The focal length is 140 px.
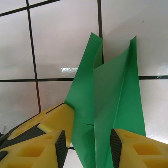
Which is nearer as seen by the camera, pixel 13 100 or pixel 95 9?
pixel 95 9

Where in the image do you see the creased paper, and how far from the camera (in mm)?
(113,91), 136 mm

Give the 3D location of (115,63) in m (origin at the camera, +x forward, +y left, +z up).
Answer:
(0.130, -0.030, 0.019)

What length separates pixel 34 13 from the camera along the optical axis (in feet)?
0.61

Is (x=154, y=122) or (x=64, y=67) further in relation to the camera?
(x=64, y=67)

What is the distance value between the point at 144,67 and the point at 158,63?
14 millimetres

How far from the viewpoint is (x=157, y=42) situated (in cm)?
13.9

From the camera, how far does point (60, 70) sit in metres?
0.19

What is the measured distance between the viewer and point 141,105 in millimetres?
147

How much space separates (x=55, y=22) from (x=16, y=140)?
0.14 meters

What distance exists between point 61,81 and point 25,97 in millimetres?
72

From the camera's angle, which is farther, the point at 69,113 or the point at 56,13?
the point at 56,13

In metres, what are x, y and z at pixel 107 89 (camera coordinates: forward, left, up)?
(0.127, -0.022, -0.005)

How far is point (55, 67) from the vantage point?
0.618ft

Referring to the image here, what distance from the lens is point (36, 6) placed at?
0.18 m

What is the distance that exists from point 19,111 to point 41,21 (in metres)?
0.14

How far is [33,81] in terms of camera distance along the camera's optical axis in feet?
0.68

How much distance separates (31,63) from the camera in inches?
7.96
